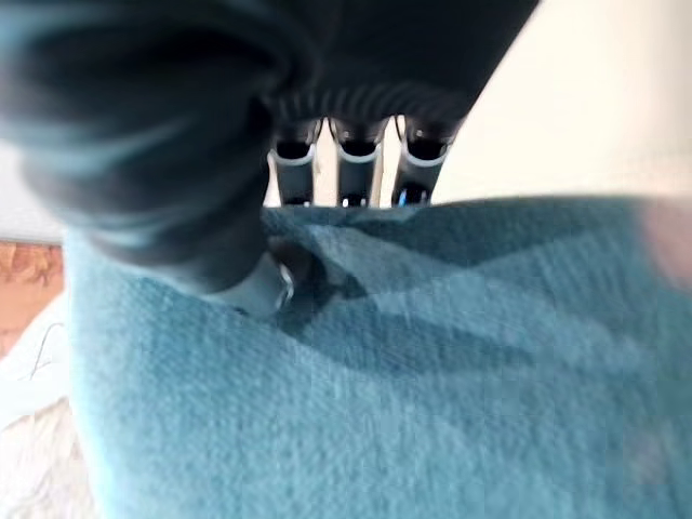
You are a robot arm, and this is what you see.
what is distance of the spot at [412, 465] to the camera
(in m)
0.091
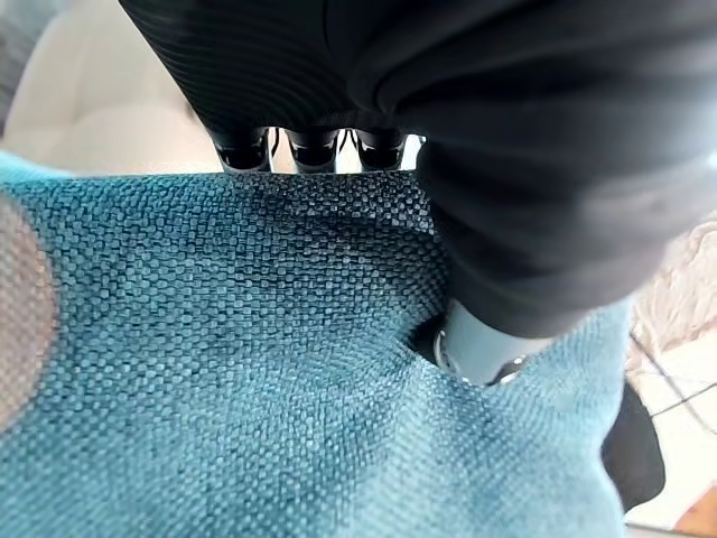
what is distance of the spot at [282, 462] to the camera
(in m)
0.101
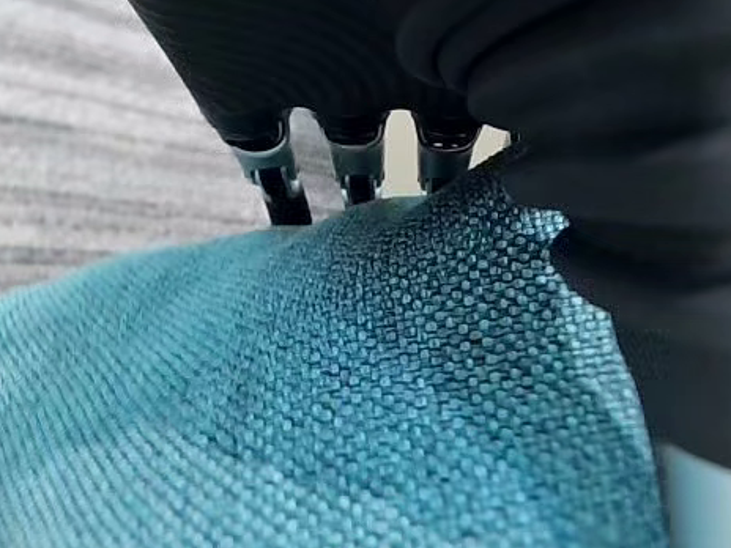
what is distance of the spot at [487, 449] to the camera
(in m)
0.081
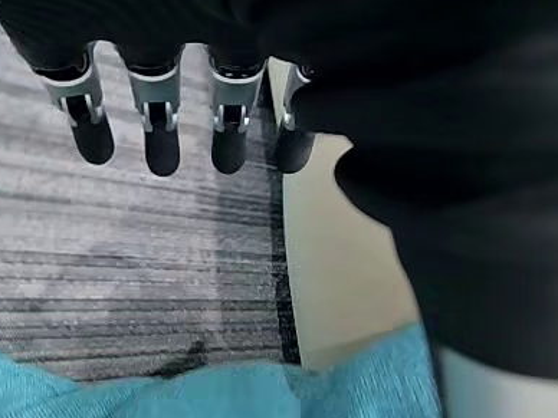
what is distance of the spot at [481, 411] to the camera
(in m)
0.072
